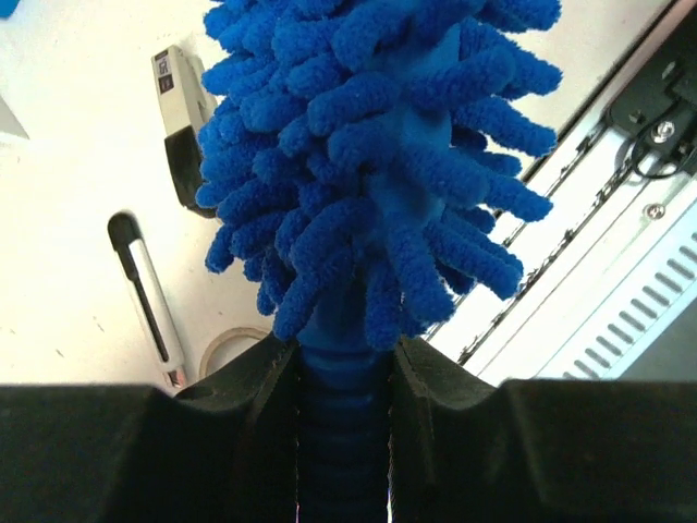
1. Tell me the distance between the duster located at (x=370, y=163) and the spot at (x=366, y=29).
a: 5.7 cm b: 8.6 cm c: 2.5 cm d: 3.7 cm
c
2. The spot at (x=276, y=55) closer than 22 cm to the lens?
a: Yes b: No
a
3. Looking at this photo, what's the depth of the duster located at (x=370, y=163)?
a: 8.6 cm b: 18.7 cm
a
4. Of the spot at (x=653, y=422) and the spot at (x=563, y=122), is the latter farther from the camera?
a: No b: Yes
b
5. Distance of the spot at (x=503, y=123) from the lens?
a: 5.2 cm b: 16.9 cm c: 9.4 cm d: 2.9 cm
c
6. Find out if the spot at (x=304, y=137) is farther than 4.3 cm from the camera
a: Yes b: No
a
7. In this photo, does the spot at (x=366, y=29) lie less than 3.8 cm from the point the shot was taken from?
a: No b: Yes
a
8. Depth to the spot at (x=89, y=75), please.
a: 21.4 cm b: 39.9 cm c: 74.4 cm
b
